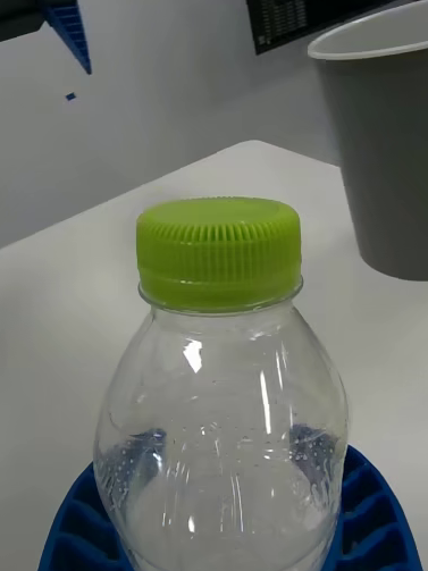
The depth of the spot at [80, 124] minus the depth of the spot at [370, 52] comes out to 1.3 m.
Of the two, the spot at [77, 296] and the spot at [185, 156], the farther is the spot at [185, 156].
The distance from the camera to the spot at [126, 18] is 1.6 m.
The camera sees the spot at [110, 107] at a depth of 1.7 m.
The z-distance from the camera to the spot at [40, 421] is 0.4 m.
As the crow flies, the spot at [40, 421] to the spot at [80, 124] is 1.4 m.
